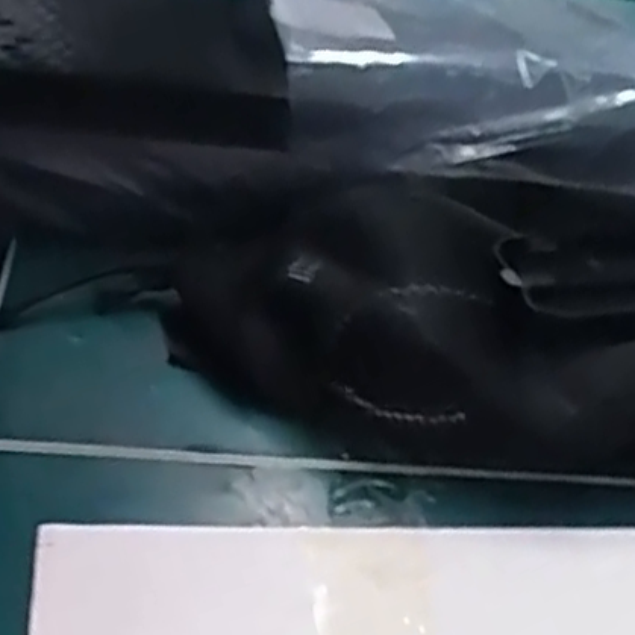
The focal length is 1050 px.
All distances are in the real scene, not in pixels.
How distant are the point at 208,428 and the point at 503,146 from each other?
19.0 cm

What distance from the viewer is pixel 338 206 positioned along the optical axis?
453 mm

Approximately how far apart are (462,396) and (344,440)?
4.9 cm

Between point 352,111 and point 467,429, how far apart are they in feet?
0.509

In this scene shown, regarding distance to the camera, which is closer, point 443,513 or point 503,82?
point 443,513

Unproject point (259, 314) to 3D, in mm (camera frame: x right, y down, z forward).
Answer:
(-23, -1, 426)

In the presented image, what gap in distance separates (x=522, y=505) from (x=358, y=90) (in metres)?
0.193

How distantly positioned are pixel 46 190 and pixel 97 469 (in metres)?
0.164

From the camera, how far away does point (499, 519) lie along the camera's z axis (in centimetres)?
39.0

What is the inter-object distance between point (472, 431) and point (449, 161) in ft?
0.447

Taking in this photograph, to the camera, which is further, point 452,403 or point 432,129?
point 432,129

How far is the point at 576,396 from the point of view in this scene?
1.366ft

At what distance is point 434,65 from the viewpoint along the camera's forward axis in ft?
1.526

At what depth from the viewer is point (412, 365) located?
405mm

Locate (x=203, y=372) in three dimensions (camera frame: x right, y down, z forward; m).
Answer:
(-0.046, 0.022, 0.423)

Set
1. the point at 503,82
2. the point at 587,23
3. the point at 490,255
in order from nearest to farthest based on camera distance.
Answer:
the point at 490,255 < the point at 503,82 < the point at 587,23

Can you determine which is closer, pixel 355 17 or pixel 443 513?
pixel 443 513

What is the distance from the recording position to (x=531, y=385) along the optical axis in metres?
0.413

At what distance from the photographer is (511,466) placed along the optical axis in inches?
16.03

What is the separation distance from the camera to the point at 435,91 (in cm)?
46.9

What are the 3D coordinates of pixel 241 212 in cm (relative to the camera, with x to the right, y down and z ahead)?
(-3.5, -4.8, 48.1)

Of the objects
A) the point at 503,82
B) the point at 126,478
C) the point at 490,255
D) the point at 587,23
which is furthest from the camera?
the point at 587,23

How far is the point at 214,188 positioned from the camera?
1.605 feet
